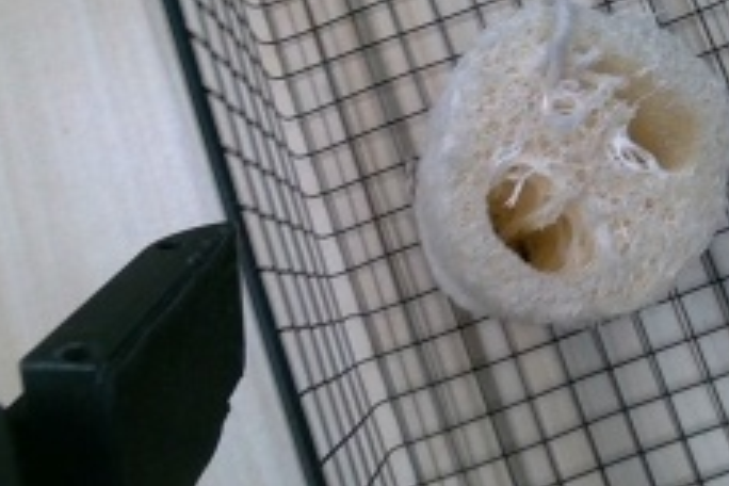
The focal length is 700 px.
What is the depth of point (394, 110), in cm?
22.0
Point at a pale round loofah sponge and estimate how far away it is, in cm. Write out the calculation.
Pixel: (577, 177)
Opposite edges: (545, 321), (606, 14)
Size in the image = sqrt((606 - 545)**2 + (321 - 14)**2) = 313 px
Physical size ~ 5.9 cm
Distance from the camera = focal length * physical size / size in the image = 700 * 5.9 / 313 = 13.2 cm
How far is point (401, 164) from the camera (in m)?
0.218
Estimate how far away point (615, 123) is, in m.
0.132
